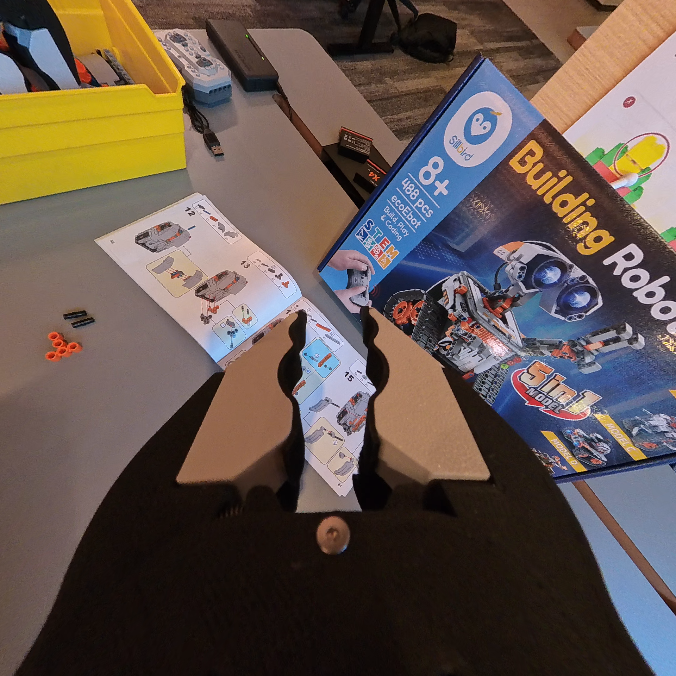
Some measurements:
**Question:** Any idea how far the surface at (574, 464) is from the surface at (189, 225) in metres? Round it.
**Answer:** ~0.46 m

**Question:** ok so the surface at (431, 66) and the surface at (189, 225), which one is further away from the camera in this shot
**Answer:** the surface at (431, 66)

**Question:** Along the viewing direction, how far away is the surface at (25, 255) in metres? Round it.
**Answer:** ~0.27 m

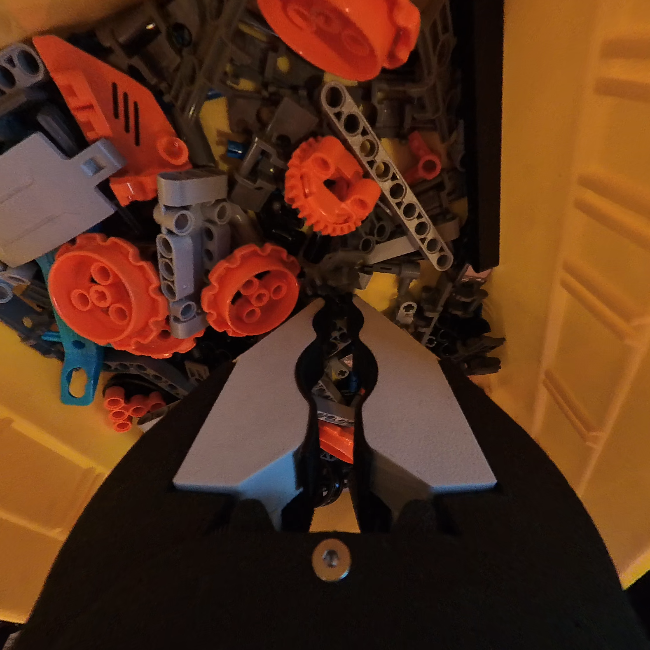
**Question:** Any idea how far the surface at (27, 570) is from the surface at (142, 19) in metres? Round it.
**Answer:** ~0.18 m

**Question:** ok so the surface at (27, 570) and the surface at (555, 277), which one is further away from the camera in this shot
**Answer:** the surface at (27, 570)

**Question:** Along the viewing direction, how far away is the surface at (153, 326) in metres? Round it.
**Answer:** ~0.12 m

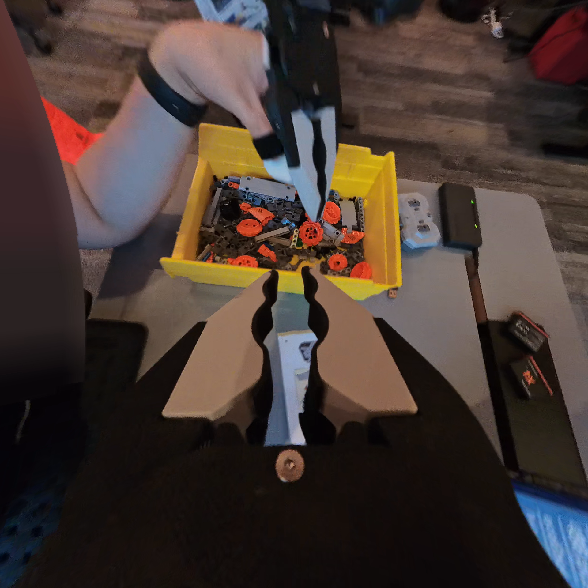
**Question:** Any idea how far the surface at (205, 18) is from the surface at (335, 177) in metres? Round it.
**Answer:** ~1.08 m

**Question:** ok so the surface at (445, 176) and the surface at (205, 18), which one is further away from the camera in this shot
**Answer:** the surface at (445, 176)

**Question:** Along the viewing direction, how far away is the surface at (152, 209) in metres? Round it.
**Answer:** ~0.33 m

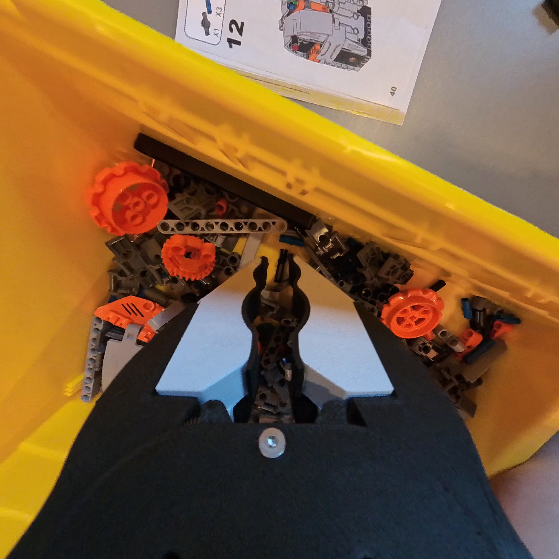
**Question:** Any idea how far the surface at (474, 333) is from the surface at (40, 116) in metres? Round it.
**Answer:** ~0.25 m

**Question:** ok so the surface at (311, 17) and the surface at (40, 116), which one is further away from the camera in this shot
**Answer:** the surface at (311, 17)

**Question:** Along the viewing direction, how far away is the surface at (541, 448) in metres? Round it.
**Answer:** ~0.14 m

